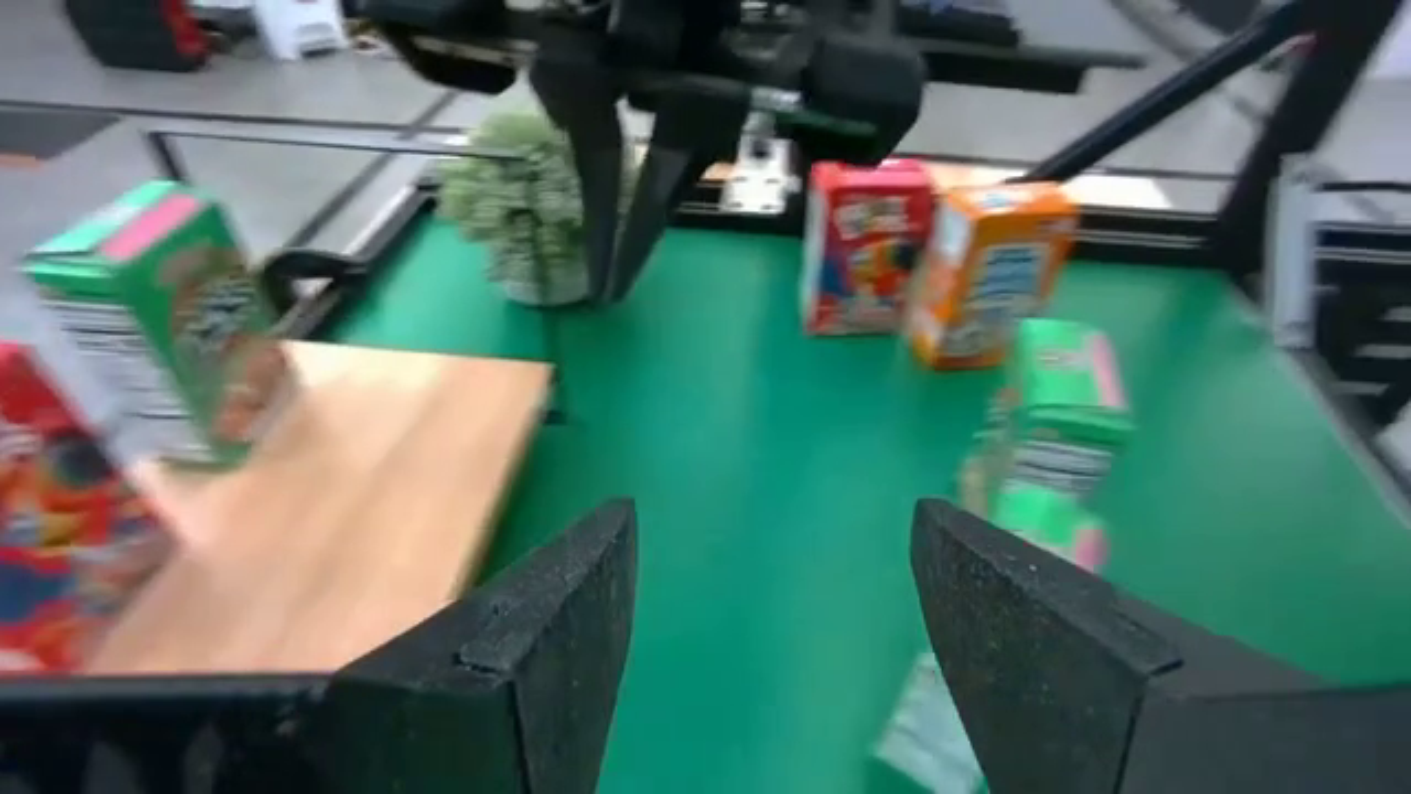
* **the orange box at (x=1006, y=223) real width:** 3.4 in
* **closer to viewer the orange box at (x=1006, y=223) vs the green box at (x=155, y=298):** the green box
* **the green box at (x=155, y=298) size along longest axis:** 5.0 in
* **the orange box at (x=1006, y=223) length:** 5.0 in
